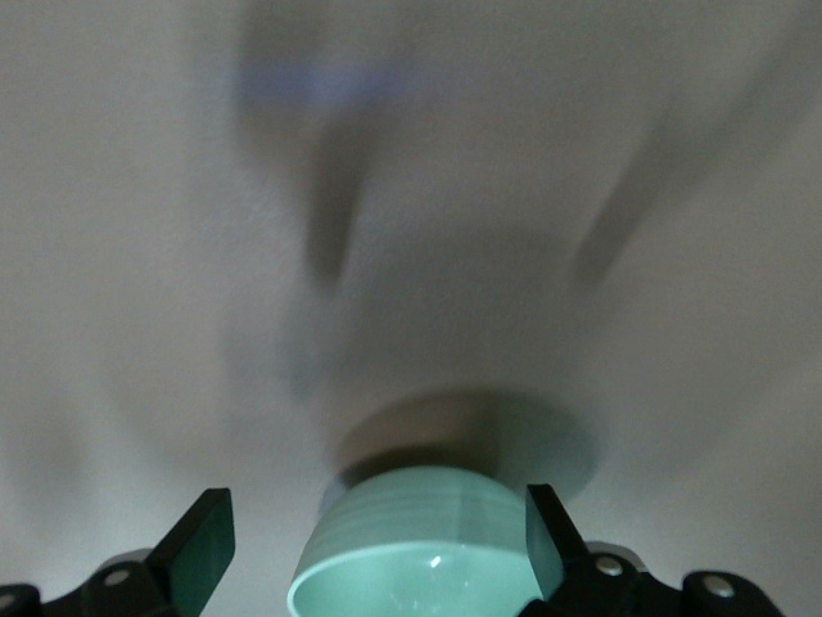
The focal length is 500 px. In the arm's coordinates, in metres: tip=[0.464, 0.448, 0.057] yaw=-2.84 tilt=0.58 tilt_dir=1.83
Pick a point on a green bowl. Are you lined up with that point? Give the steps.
Green bowl: pixel (420, 540)
Going straight down, the gripper lands at: (390, 360)
Error right in the picture ≈ 0.014 m
Error up in the picture ≈ -0.044 m
Picture right, in the arm's axes = (cos(yaw), sin(yaw)) = (cos(-2.84), sin(-2.84)) = (-0.955, -0.297)
Picture up, in the arm's axes = (-sin(yaw), cos(yaw)) = (0.297, -0.955)
Move = error right × picture right + error up × picture up = 0.014 × (-0.955, -0.297) + (-0.044) × (0.297, -0.955) = (-0.026, 0.038) m
Goal = tip + move = (0.464, 0.448) + (-0.026, 0.038) = (0.438, 0.486) m
Distance to move = √((-0.026)² + 0.038²) = 0.046 m
Lined up (within 0.02 m)? 0.046 ≥ 0.02, so no
